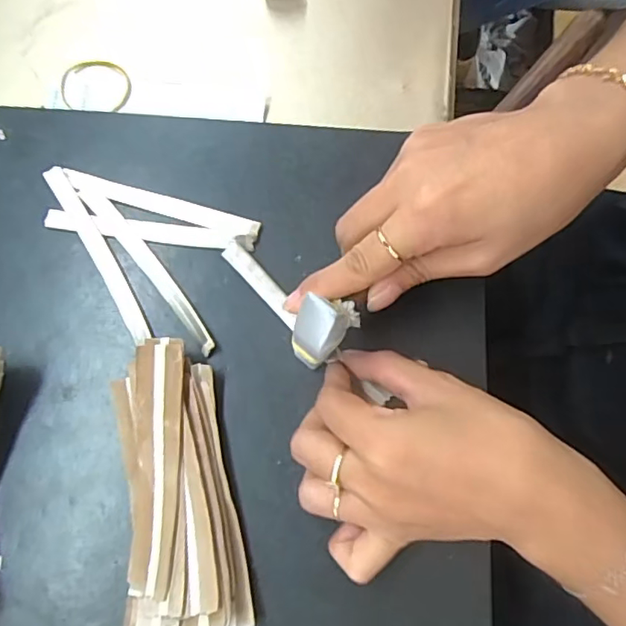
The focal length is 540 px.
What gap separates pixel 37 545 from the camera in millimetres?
278

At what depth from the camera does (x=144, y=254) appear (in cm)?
31.2

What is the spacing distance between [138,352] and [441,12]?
12.49 inches

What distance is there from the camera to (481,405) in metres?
0.241

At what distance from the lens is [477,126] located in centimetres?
24.5

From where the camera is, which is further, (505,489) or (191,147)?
(191,147)

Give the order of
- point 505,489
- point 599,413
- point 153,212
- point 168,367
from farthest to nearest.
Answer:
point 599,413 → point 153,212 → point 168,367 → point 505,489

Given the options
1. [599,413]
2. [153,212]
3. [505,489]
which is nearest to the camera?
[505,489]

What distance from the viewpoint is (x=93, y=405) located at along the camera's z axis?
29.3 centimetres

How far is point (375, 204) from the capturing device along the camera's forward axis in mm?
252

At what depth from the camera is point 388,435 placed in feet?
0.741

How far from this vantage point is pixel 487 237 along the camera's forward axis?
0.770ft

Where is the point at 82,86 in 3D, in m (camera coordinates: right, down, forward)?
(-0.154, -0.151, 0.359)

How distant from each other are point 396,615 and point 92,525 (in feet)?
0.535

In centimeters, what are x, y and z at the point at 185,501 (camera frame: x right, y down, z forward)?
(-6.3, 9.3, 26.5)

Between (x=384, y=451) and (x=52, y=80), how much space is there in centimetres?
32.7

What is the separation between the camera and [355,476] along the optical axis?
0.238m

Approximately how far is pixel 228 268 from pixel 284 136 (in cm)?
9.2

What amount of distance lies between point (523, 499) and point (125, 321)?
222mm

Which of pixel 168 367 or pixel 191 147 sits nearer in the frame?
pixel 168 367

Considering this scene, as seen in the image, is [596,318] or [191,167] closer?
[191,167]

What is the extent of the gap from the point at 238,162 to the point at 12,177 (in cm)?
13.5

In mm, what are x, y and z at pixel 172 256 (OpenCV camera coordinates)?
(-82, -33, 314)
